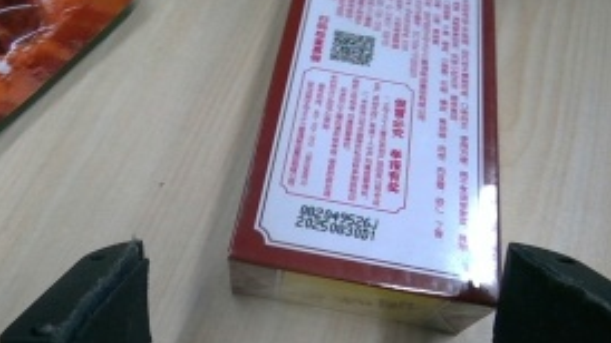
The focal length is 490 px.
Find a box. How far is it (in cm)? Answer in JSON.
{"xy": [369, 237], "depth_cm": 10.4}
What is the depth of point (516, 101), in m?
0.16
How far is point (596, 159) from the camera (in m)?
0.15
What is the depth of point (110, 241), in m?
0.13
